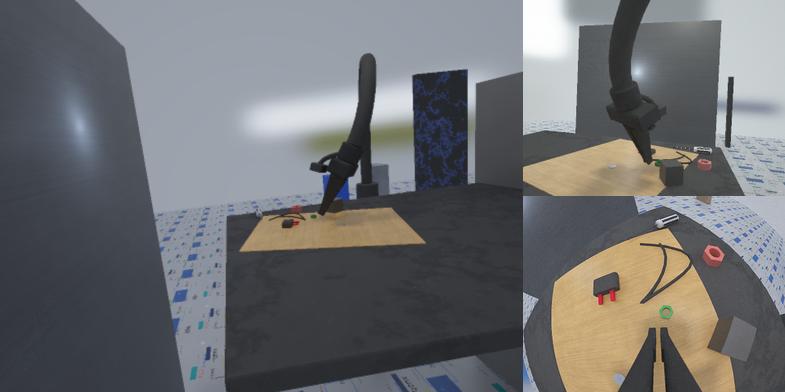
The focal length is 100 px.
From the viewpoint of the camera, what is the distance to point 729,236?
110.2cm

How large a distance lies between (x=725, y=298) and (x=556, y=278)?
1.294 ft

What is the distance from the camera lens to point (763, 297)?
0.117m

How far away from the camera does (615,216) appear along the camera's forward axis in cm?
38.8

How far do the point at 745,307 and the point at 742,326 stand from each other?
0.228ft

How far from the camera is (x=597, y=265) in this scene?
0.599 ft

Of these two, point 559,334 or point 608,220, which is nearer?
point 559,334

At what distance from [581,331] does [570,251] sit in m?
0.473

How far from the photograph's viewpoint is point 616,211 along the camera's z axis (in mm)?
366

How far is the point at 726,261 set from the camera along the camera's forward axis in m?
0.151

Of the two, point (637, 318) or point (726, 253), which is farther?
point (726, 253)

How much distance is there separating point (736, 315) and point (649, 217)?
28.7cm

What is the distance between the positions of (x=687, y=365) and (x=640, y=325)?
0.082 m

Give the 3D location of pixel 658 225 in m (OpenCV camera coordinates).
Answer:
(0.010, -0.141, 0.185)

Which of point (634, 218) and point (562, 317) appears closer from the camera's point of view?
point (562, 317)

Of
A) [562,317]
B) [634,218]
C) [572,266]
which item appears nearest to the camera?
[562,317]

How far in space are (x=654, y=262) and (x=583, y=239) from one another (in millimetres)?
463

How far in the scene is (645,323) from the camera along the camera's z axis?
133mm

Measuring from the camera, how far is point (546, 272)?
0.337 metres

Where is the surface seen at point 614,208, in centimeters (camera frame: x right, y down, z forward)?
(-18.3, -40.4, 35.0)

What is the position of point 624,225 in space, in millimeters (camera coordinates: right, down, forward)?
(-76, -178, 224)

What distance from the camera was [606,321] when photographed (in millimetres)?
141

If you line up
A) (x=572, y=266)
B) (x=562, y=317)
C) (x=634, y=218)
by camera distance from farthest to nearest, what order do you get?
(x=634, y=218) > (x=572, y=266) > (x=562, y=317)
